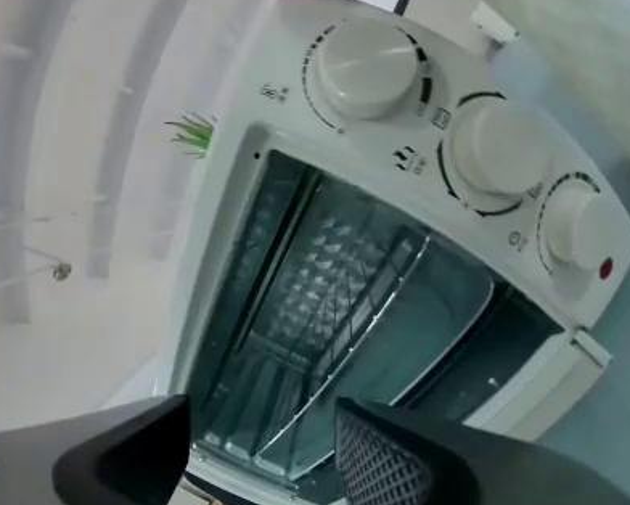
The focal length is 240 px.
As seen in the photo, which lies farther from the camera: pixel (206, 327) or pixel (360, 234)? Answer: pixel (360, 234)
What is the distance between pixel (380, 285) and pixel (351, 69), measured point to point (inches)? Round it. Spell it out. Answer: twelve inches
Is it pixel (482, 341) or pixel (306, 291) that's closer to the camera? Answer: pixel (482, 341)
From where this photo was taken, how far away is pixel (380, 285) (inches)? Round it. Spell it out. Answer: fourteen inches
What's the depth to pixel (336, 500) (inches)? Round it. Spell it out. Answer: eight inches
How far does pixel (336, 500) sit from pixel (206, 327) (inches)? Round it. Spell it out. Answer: eleven inches
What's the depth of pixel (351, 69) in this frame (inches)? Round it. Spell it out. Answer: three inches
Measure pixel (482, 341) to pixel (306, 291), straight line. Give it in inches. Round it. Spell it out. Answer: ten inches
